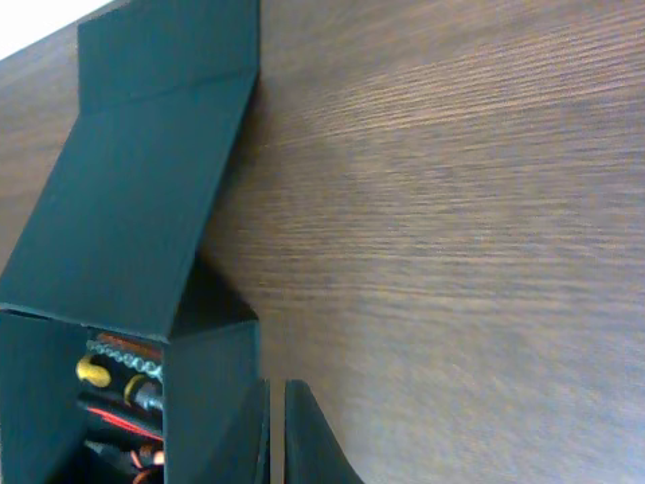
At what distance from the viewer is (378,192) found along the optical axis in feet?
0.812

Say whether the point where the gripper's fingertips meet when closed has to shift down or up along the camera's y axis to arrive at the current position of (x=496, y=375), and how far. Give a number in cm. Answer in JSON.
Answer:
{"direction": "down", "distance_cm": 3.1}

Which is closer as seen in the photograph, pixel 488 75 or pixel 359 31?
pixel 488 75

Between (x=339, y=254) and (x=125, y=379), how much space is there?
8.20 inches

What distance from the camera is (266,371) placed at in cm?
28.8

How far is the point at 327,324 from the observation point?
0.870 ft

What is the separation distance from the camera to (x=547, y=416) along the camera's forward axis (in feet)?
0.702

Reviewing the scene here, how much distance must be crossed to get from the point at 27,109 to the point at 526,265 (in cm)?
46.8

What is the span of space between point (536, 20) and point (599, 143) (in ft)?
0.207

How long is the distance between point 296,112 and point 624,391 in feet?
0.709

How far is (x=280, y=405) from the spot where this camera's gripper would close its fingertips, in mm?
203

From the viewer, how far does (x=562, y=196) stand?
0.681 ft

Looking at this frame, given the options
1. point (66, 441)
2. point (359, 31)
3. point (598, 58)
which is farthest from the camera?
point (66, 441)

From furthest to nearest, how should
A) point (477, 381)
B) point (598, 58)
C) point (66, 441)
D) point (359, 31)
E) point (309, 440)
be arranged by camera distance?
point (66, 441) → point (359, 31) → point (477, 381) → point (598, 58) → point (309, 440)

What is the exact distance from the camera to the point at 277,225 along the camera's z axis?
27.9 centimetres

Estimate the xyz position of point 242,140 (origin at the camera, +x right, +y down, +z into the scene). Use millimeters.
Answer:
(-54, -68, 289)

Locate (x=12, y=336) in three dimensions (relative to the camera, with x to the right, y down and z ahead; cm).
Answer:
(-24.3, 7.5, 31.7)

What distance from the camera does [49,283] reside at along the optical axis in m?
0.273

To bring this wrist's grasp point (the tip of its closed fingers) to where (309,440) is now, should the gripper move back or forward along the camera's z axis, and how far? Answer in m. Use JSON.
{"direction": "back", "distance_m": 0.028}

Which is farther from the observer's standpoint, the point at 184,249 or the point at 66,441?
the point at 66,441

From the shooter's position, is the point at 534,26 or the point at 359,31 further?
the point at 359,31

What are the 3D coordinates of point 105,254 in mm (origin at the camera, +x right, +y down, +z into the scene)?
(-135, 8, 259)

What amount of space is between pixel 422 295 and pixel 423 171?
0.065 meters

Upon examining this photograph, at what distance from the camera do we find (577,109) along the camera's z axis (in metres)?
0.203

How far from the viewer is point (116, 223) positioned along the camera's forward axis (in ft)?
0.876

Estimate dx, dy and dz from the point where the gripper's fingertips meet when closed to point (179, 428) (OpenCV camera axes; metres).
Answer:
(-0.065, 0.063, 0.127)

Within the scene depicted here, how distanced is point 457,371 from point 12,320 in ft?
1.056
